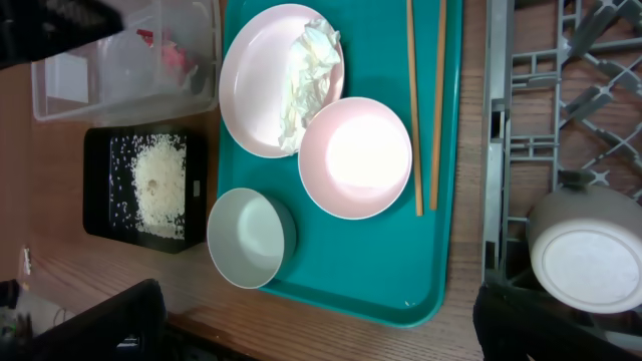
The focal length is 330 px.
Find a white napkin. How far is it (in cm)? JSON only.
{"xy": [313, 56], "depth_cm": 35.4}
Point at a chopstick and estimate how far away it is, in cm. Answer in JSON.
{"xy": [439, 100], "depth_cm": 31.9}
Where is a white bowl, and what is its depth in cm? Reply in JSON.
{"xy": [251, 224], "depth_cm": 43.7}
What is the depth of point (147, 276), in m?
0.556
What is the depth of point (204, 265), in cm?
48.9
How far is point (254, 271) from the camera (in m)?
0.411
